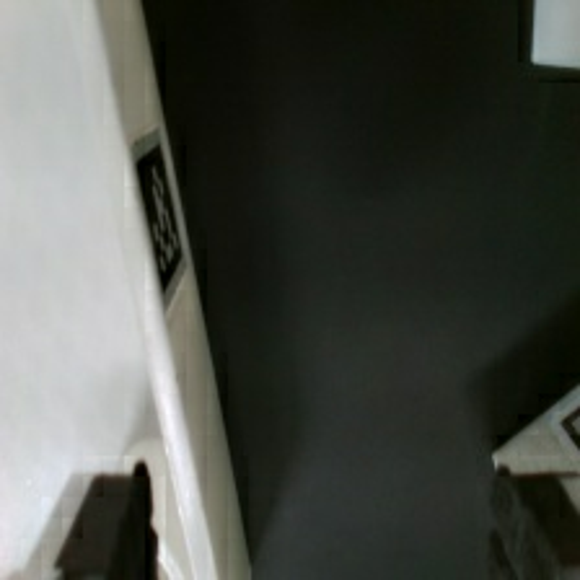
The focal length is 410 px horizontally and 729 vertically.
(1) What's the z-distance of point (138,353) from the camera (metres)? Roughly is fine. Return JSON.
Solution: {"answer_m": 0.13}
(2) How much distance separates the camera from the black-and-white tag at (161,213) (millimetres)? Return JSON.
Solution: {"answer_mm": 113}
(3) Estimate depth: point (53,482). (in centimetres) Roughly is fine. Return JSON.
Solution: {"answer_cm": 14}
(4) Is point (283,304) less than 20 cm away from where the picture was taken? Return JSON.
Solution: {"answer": true}
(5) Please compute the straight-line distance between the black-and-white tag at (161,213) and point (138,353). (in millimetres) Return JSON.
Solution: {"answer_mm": 35}
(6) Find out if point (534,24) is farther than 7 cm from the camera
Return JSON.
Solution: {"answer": true}
